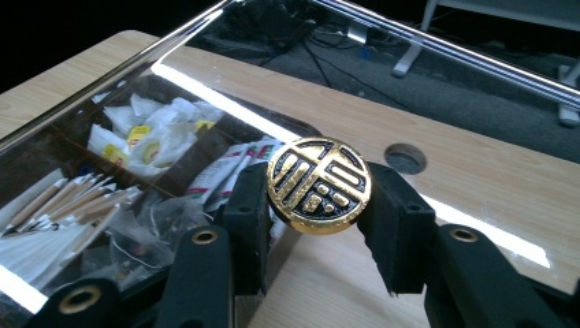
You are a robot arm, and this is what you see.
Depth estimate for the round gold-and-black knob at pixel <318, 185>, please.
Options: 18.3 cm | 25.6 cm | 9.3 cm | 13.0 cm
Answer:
9.3 cm
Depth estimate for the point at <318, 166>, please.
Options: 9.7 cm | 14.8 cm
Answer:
9.7 cm
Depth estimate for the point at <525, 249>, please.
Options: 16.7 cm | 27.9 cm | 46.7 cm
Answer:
27.9 cm
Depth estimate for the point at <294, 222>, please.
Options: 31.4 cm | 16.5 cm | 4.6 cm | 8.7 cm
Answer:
8.7 cm
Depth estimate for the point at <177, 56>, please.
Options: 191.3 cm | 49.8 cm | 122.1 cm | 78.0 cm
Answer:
49.8 cm
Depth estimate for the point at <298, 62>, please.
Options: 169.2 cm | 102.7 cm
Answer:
169.2 cm
